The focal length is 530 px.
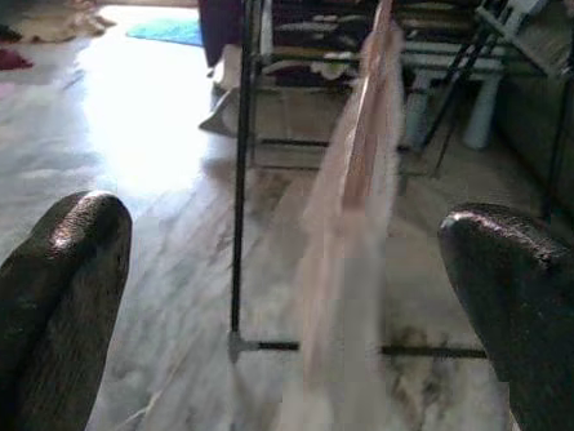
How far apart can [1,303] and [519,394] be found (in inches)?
2.97

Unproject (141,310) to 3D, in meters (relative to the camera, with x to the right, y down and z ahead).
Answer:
(-0.286, 0.186, 1.010)

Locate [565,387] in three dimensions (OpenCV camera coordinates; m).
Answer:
(0.037, 0.023, 0.072)

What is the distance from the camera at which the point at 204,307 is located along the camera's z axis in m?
1.036

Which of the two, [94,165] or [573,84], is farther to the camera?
[94,165]

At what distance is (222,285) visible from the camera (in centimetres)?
108.6

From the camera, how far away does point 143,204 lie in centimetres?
125.7

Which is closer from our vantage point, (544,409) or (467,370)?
(544,409)

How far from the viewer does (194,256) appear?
1143mm

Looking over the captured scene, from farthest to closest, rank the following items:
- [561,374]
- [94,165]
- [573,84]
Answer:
1. [94,165]
2. [573,84]
3. [561,374]

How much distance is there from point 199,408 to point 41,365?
2.881 ft

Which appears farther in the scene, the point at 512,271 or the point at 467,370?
the point at 467,370

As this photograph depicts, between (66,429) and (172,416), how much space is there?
2.816 ft

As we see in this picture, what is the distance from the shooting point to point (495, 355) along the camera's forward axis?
9.2 cm

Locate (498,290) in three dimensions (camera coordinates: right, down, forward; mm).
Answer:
(34, 12, 87)

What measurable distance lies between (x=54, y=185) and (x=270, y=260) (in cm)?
59.2

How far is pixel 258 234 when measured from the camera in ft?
3.979

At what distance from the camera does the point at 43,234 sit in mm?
79

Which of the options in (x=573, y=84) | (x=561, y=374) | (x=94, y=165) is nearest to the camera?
(x=561, y=374)

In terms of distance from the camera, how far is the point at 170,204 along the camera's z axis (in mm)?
1268

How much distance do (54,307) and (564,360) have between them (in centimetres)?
6.8

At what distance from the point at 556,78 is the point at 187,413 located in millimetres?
830

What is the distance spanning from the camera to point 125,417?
0.846 meters
